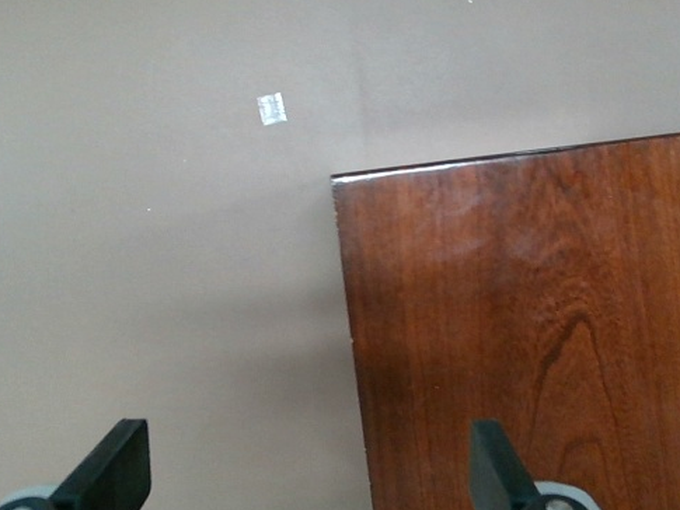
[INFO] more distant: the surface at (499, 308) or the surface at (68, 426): The surface at (68, 426).
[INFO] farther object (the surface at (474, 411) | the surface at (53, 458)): The surface at (53, 458).
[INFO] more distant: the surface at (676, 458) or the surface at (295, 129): The surface at (295, 129).
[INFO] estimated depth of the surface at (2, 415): 602 mm.
